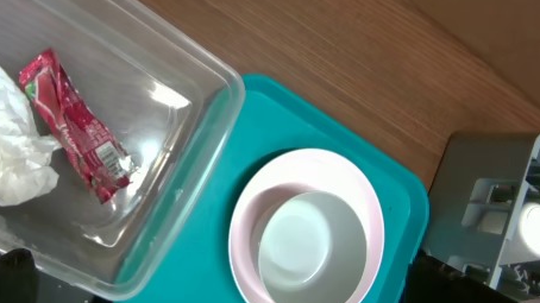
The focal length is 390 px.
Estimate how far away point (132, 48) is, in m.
0.36
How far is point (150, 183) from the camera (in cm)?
36.8
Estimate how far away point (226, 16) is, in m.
0.41
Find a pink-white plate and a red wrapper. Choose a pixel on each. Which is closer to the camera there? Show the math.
Pink-white plate: pixel (306, 170), depth ≈ 41.5 cm
Red wrapper: pixel (99, 158), depth ≈ 32.0 cm
Depths: 32.0 < 41.5
Answer: red wrapper
